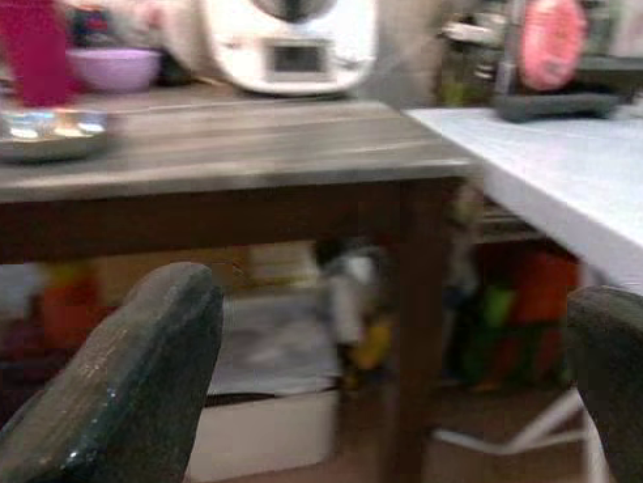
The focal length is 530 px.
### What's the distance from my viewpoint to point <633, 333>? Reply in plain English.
The estimated depth of point <633, 333> from the camera is 0.078 meters.

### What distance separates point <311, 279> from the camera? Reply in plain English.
Seen from the camera, point <311, 279> lies at a depth of 1.173 meters.

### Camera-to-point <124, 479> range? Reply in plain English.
The camera is separated from point <124, 479> by 0.064 meters.

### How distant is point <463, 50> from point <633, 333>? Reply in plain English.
Going straight from point <633, 333> to point <463, 50> covers 1.083 meters.

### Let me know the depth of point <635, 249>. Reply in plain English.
Relative to the camera, point <635, 249> sits at a depth of 0.410 meters.

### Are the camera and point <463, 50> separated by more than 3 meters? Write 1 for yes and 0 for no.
0

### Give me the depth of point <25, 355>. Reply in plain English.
Relative to the camera, point <25, 355> sits at a depth of 1.085 meters.

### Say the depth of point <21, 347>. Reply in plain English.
Measured from the camera, point <21, 347> is 1.085 meters away.

